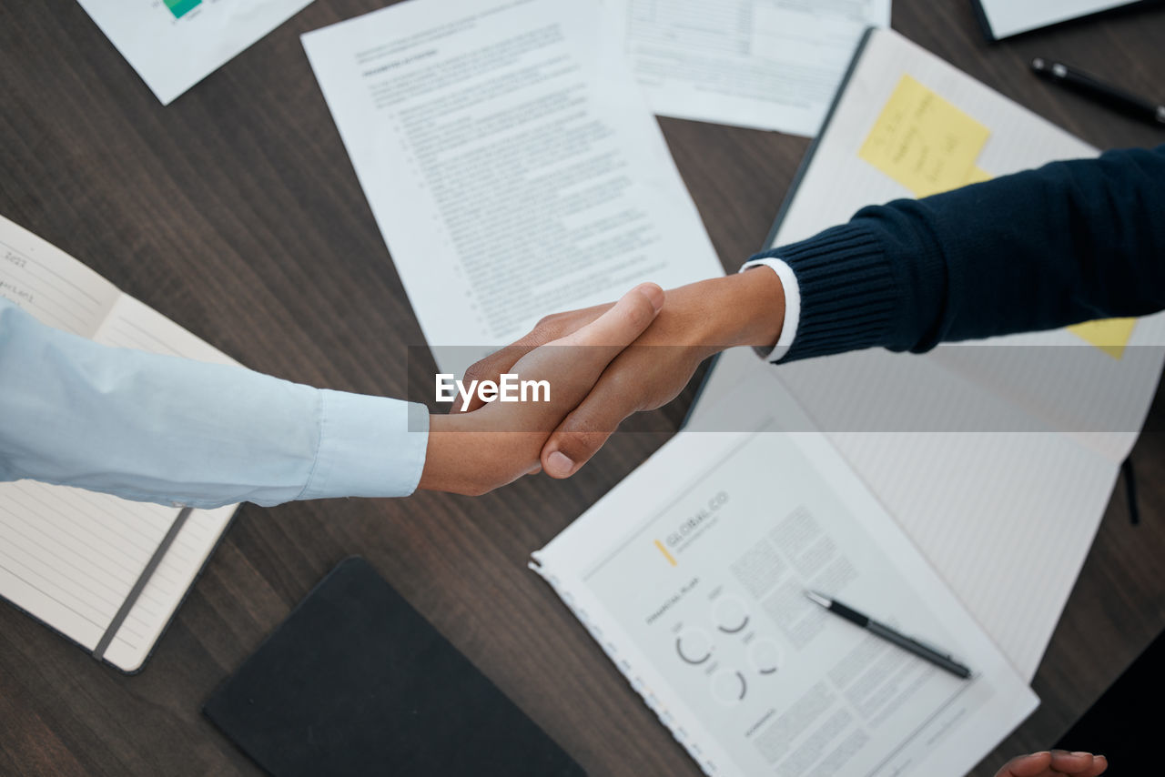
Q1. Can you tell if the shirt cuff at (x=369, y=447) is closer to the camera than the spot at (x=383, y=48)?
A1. Yep

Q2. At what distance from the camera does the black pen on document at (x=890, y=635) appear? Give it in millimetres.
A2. 620 mm.

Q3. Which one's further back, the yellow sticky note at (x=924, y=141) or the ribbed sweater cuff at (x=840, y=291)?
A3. Probably the yellow sticky note.

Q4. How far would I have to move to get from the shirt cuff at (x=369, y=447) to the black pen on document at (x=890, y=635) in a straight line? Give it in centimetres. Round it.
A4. approx 37 cm

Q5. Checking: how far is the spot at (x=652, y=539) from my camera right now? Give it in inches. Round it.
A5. Its depth is about 24 in.

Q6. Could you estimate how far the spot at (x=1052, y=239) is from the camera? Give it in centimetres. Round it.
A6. About 62 cm.

